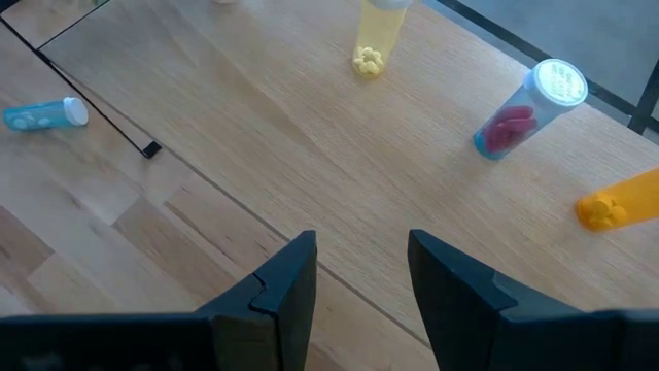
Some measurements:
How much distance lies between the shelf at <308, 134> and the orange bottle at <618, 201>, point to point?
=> 17.3 cm
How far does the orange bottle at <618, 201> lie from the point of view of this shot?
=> 17.6 cm
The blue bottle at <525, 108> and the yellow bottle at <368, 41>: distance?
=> 9.5 cm
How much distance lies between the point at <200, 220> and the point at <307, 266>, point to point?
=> 27.0 cm
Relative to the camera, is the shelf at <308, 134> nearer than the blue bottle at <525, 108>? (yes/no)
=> no
